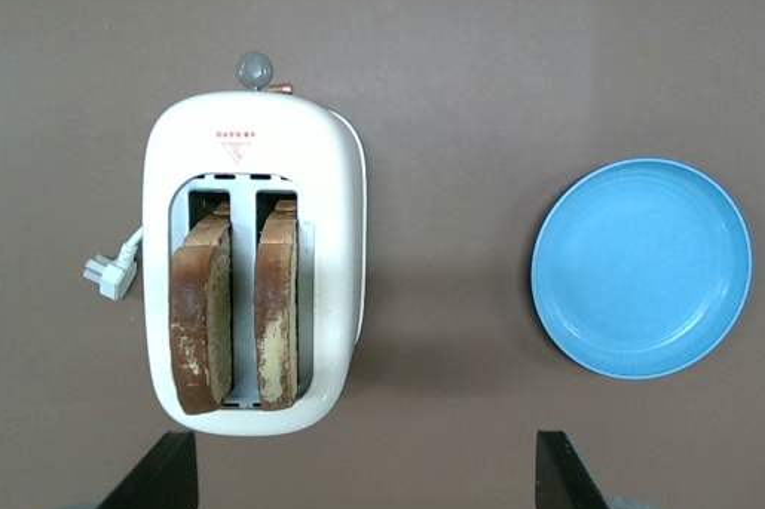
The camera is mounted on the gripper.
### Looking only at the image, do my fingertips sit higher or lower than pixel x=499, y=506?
Higher

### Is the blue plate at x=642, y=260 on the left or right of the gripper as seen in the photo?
Right

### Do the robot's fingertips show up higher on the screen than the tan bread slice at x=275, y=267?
No

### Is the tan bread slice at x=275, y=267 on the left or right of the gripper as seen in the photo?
Left

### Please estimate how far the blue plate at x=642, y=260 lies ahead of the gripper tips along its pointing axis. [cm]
36.1cm

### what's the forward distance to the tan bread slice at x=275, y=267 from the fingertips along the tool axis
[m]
0.139m

